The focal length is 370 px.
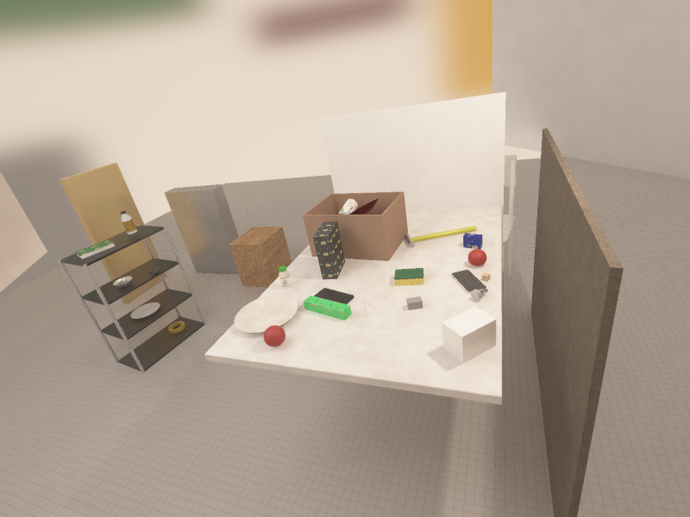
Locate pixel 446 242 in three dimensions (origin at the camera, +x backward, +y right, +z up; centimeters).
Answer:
(-171.5, 46.9, 7.4)

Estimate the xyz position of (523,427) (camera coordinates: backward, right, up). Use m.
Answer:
(-1.578, 0.762, -0.722)

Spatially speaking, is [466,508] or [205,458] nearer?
[466,508]

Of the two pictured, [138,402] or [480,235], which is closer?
[480,235]

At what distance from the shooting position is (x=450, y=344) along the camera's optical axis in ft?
3.472

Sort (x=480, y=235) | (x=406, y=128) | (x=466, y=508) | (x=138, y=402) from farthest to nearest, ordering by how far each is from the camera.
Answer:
(x=138, y=402) → (x=406, y=128) → (x=480, y=235) → (x=466, y=508)

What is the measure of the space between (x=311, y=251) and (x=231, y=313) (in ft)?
4.273

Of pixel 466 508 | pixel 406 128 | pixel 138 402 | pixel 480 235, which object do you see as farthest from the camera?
pixel 138 402

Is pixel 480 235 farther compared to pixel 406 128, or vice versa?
pixel 406 128

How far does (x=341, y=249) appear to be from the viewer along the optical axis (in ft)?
5.486

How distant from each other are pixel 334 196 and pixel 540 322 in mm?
1183

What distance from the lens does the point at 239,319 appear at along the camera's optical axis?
55.25 inches

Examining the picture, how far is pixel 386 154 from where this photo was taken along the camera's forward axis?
2065 mm

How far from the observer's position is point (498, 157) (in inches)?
73.85

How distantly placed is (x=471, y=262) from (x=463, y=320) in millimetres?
474

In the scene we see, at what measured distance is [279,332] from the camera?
1.219 m

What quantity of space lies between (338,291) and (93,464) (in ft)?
4.927

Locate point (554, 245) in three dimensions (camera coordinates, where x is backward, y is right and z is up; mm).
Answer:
(-1352, 763, 49)

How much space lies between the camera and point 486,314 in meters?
1.056

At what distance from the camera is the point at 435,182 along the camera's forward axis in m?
2.044

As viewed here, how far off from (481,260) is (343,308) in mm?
577

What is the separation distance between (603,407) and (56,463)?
101.56 inches

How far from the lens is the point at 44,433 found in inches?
79.79
